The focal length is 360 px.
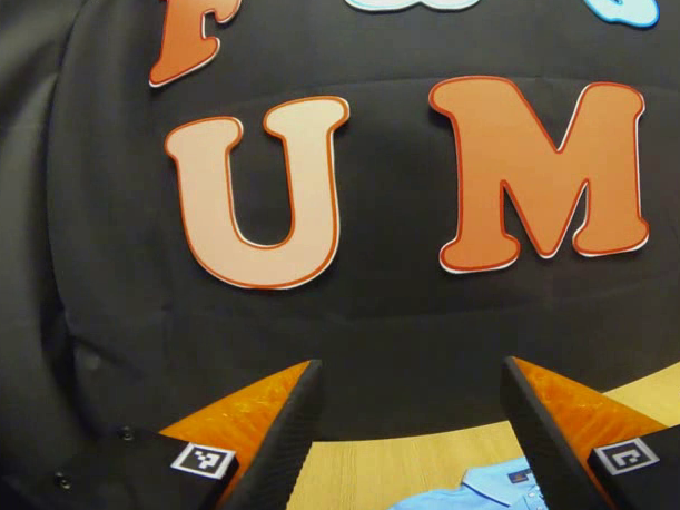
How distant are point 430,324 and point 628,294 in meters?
0.35

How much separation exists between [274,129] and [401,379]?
19.07 inches

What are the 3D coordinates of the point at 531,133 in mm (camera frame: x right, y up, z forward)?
(267, 196, 424)

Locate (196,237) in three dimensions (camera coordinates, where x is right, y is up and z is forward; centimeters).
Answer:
(-22.9, 2.6, 53.3)

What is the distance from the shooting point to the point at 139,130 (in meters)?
0.52

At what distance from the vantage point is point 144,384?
1.869 ft

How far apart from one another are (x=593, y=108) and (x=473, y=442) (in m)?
0.69

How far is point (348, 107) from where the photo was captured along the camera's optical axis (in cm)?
47.2

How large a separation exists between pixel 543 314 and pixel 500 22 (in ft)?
1.77

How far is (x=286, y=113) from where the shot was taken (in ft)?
1.59

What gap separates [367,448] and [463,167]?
58.9 centimetres

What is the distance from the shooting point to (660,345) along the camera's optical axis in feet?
1.59

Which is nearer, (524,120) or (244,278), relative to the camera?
(524,120)

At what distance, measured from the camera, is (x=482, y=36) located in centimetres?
41.5

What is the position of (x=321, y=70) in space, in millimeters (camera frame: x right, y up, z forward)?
(-41, 310, 471)

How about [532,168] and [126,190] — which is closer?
[532,168]

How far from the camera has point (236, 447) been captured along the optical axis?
8.8 cm

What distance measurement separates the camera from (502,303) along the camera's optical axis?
0.49 metres

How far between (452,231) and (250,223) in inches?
11.61

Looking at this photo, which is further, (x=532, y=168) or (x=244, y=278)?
(x=244, y=278)

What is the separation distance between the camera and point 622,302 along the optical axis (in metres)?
0.46
